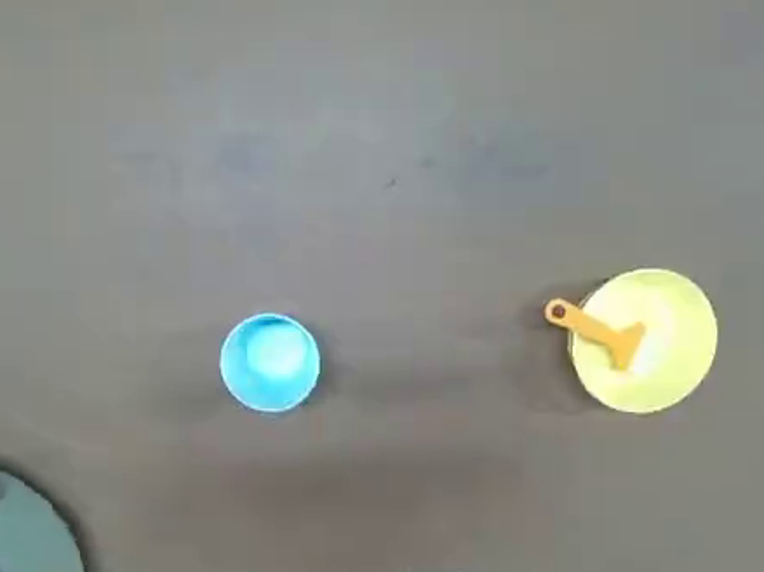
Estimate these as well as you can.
Would choosing the blue IKEA cup at [267, 362] be an error if the request was for whichever of the blue IKEA cup at [267, 362] and the orange spatula at [594, 327] is further left in the image?
no

If you reflected this image in a mirror held along its bottom edge, would the reflection show the blue IKEA cup at [267, 362] to the left or right of the orange spatula at [594, 327]?
left

